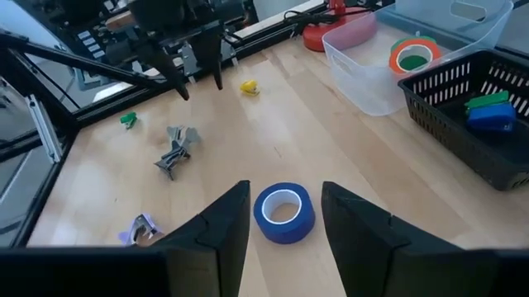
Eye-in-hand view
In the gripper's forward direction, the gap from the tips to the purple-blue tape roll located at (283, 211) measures 16.0 centimetres.
